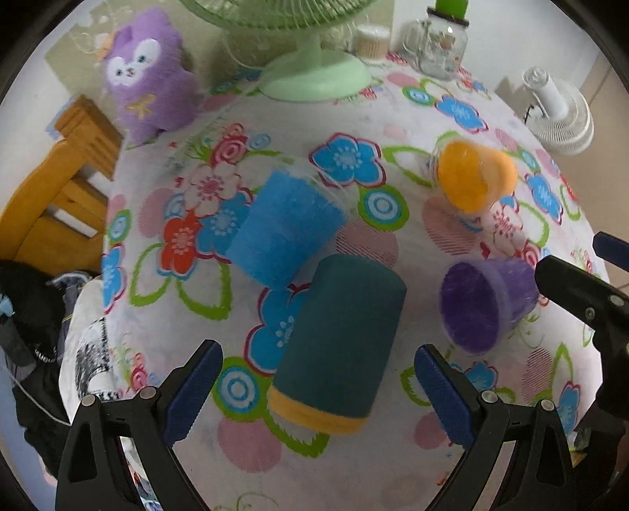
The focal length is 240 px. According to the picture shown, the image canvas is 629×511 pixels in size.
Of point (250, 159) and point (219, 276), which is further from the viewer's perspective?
point (250, 159)

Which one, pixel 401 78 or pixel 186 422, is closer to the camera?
pixel 186 422

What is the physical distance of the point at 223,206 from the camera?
224 millimetres

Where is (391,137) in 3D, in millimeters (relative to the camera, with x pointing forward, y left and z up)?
(238, -87, 157)

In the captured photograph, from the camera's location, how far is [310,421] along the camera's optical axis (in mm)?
118

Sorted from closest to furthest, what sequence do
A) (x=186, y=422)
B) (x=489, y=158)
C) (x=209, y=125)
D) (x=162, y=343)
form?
(x=186, y=422), (x=489, y=158), (x=162, y=343), (x=209, y=125)

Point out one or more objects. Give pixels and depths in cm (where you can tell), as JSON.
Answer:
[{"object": "wooden chair", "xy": [59, 197]}, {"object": "dark teal cup", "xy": [338, 338], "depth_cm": 13.4}, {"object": "orange cup", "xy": [472, 181], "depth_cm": 17.4}, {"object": "flowered tablecloth", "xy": [393, 464], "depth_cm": 15.0}, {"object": "blue cup", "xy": [283, 232], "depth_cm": 15.0}]

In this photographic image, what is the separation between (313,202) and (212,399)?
0.178 m

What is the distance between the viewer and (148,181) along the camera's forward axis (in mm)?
247

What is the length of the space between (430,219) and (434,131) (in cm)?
13.9

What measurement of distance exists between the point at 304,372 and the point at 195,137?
318 millimetres

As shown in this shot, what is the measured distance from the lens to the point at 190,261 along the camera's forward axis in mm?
210

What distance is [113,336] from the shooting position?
0.192m

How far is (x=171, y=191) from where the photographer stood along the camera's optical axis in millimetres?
237

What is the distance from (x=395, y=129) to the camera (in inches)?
9.52

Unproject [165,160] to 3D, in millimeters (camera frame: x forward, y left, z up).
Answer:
(255, 206, 155)

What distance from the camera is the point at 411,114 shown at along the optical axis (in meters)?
0.250

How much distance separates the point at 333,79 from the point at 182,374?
1.191 feet
